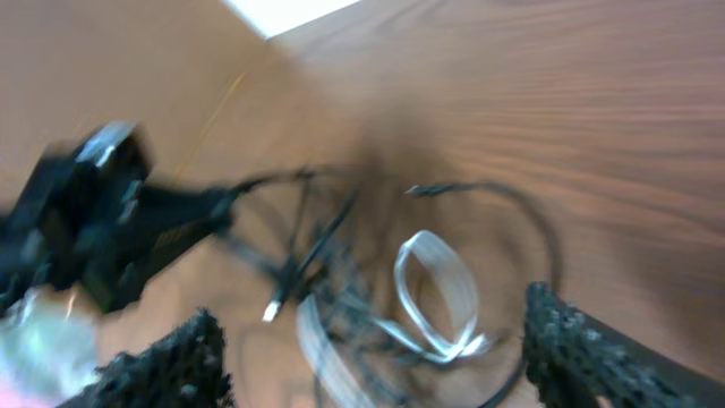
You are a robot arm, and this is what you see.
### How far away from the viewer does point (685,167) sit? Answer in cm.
21.1 cm

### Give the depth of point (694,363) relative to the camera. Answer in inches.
6.7 in

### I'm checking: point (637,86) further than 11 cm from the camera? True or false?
True

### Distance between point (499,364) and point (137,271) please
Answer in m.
0.231 m

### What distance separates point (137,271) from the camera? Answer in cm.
22.7 cm

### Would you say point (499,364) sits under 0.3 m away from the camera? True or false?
True

